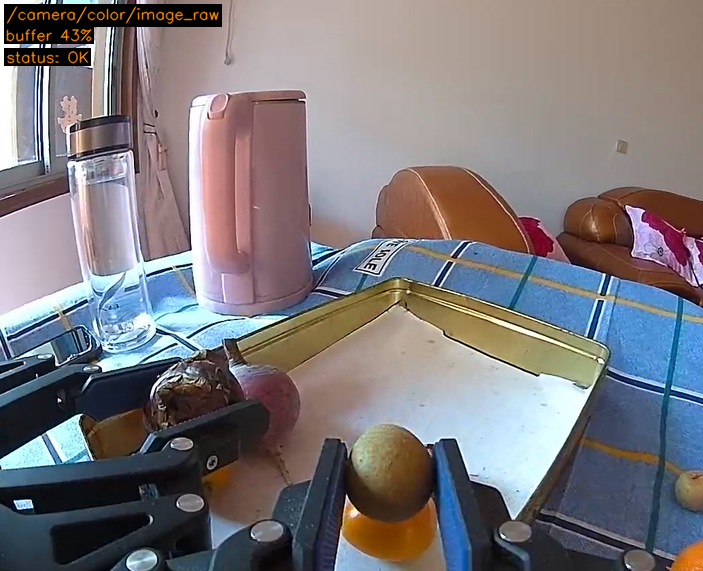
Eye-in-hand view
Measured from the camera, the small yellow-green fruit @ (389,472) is 10cm away.
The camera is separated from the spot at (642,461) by 20cm.
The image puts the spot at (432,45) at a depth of 215cm.
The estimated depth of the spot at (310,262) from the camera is 47cm.
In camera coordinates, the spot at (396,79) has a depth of 223cm.
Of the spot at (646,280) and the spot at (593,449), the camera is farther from the spot at (646,280).
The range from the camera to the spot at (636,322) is 30cm.
